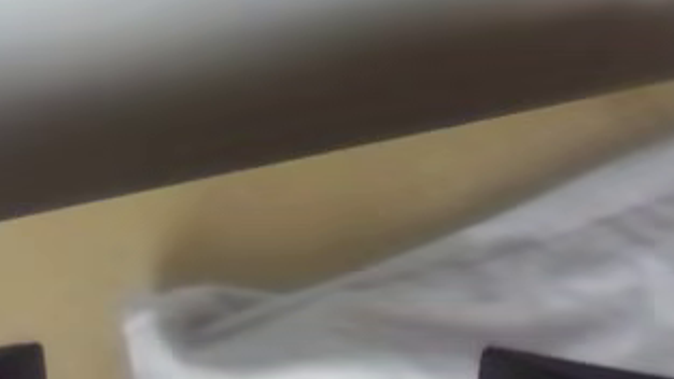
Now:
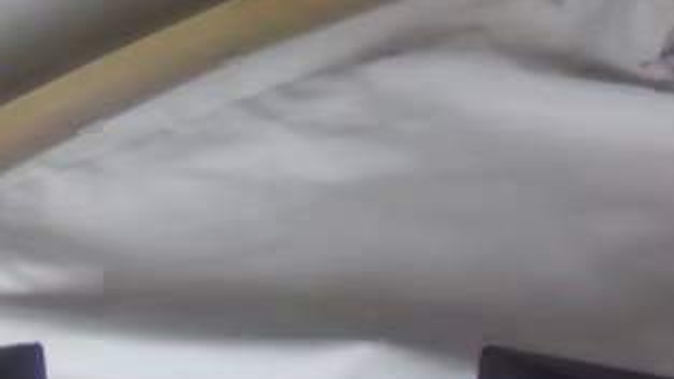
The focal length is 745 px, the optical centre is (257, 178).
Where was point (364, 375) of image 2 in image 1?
out of view
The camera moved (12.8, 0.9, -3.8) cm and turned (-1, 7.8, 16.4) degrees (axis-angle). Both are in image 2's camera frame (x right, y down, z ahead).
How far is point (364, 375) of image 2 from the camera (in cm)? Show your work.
Match in image 1: out of view, so can't triangulate
Estimated depth ≈ 27.1 cm
